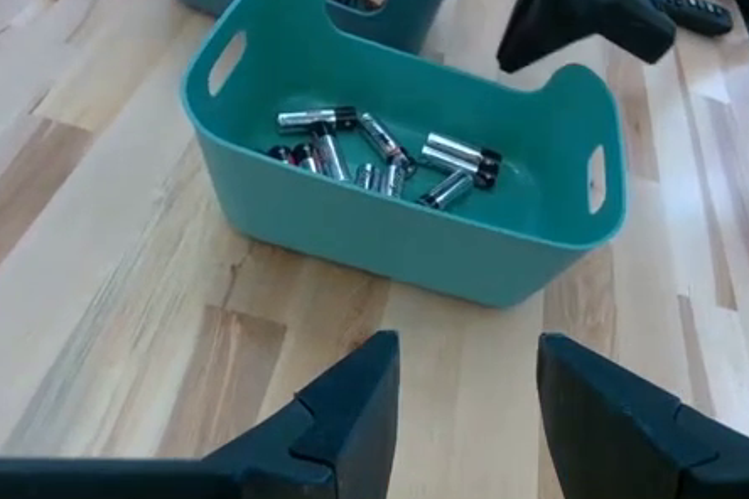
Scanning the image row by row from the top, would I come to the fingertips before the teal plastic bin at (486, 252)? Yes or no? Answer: No.
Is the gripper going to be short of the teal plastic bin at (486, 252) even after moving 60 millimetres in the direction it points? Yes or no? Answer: yes
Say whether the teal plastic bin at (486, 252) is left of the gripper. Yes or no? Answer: no
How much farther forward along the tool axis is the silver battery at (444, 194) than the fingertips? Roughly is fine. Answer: About 222 millimetres, forward only.
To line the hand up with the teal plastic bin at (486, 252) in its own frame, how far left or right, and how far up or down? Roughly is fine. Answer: Shift 18 millimetres right and 20 millimetres down.
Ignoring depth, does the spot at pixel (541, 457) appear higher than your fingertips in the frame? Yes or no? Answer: No.
